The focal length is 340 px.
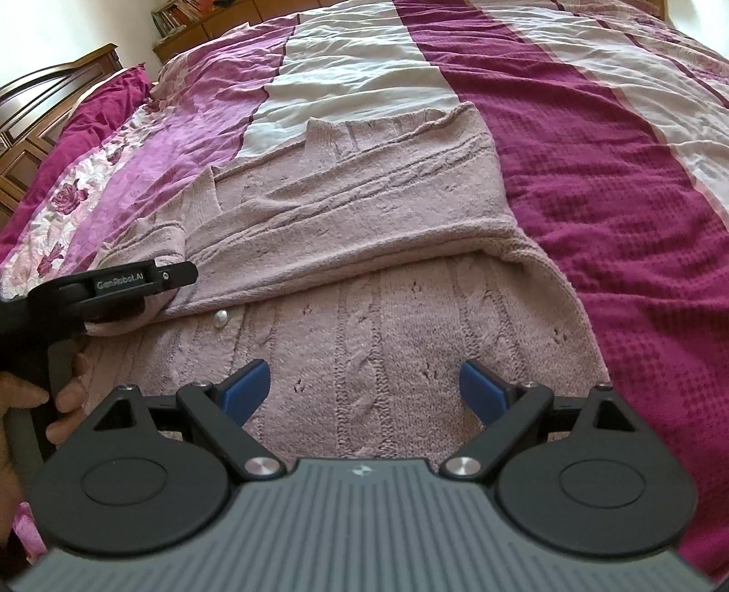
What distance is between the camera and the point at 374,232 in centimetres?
22.4

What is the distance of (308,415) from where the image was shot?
0.164 meters

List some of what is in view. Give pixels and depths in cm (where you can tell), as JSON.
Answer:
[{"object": "dusty-pink cable-knit cardigan", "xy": [365, 219]}, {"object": "wooden headboard", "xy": [37, 114]}, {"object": "striped bedspread", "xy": [592, 182], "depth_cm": 20.3}]

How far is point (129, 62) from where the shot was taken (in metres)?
1.456

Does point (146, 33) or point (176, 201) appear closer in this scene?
point (176, 201)

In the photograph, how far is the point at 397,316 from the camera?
0.184m

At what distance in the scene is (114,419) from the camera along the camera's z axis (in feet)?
0.222

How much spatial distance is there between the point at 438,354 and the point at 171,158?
0.578 metres

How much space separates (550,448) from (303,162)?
323 millimetres

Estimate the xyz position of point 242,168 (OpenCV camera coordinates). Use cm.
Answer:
(-14.1, -13.4, 36.2)

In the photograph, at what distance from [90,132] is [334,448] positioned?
47.30 inches

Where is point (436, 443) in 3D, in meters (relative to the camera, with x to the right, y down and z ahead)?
(0.033, 0.072, 0.139)

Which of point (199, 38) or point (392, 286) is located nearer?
point (392, 286)

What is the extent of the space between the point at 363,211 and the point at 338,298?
0.070 m

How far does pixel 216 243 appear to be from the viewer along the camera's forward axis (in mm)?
274

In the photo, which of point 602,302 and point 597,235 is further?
point 597,235

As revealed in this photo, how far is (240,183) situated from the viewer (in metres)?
0.348

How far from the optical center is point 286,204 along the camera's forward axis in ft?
0.882
